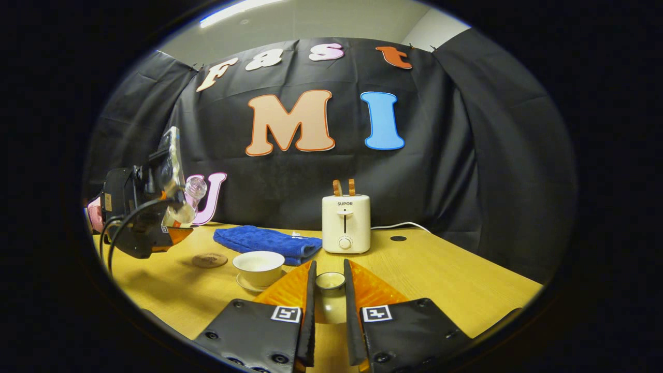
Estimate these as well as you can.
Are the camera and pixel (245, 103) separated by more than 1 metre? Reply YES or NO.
NO
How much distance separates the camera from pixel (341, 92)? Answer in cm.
Pixel (341, 92) sits about 63.2 centimetres away.
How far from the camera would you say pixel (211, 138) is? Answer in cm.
The depth is 65.3 centimetres.
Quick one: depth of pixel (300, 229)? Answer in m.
0.711 metres, roughly.
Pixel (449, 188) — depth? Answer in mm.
Roughly 549 millimetres.
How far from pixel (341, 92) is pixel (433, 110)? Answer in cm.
Estimated: 42.3 centimetres.
